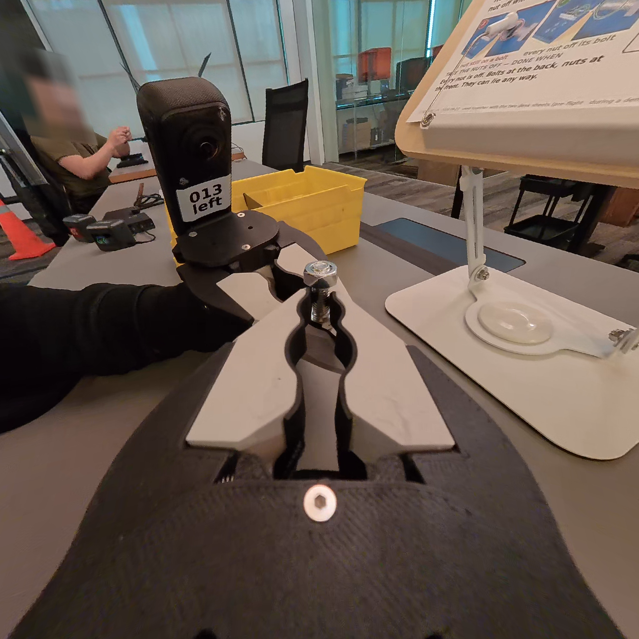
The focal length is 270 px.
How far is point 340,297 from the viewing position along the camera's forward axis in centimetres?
12.3

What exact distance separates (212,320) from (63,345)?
5.38 inches

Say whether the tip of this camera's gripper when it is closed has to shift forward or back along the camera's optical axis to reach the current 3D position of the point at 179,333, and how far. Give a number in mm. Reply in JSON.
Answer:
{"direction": "forward", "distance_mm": 108}

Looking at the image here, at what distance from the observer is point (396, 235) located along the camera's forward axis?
0.483m

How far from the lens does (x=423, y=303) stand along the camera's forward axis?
1.035 feet

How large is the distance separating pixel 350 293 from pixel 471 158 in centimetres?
19.2

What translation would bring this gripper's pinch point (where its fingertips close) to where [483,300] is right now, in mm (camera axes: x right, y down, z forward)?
(184, -7, 149)

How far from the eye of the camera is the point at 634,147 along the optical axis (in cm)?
12.4

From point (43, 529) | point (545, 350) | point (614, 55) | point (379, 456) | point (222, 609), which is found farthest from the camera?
point (545, 350)

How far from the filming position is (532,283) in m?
0.327

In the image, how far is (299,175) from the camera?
544mm

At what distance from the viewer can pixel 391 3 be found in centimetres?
397.7

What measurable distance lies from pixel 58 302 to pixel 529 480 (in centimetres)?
35.1

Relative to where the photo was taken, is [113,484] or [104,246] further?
[104,246]

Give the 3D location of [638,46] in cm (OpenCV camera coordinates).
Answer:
(16.9, -14.4, 14.2)

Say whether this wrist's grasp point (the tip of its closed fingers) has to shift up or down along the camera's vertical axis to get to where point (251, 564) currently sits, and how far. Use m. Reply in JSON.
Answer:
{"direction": "down", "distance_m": 0.053}

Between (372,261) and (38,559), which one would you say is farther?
(372,261)

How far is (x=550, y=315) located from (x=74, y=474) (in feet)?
1.441

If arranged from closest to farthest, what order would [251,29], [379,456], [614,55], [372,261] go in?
[379,456], [614,55], [372,261], [251,29]

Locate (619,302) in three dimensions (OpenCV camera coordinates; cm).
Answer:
(31.7, -1.8, 28.4)

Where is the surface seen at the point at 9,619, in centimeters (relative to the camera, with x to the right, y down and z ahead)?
(-16.8, 16.2, 14.5)

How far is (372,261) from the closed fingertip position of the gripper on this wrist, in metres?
0.285

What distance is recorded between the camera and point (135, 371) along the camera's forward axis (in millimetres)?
283

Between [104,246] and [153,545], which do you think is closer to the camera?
[153,545]

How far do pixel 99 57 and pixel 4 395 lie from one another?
519.3 cm

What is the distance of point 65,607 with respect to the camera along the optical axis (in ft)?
0.134

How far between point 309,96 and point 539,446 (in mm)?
5446
